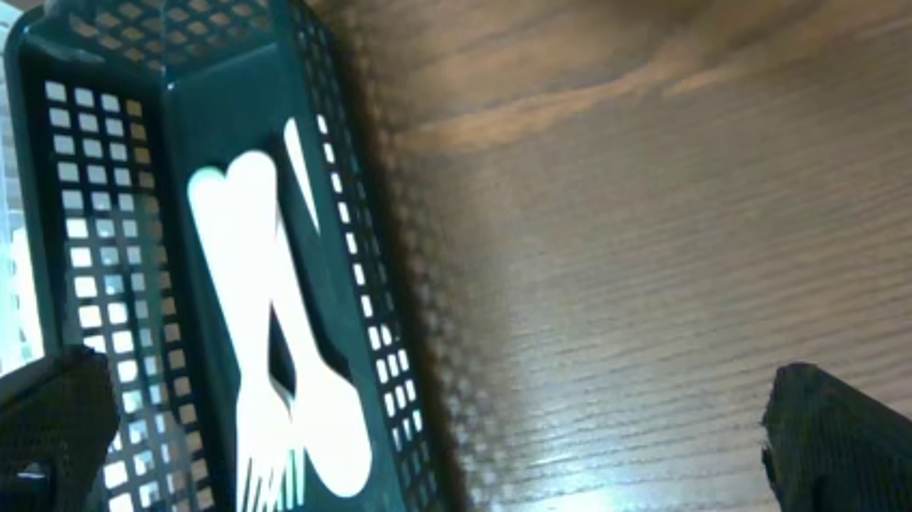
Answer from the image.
* **the black basket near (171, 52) camera distance:** 33 cm
* **the white utensil near (233, 214) left/right from fingers:** left by 9 cm
* **required lateral move for the black basket:** left
* **the white utensil near (233, 214) approach-axis distance ahead of gripper:** 21 cm
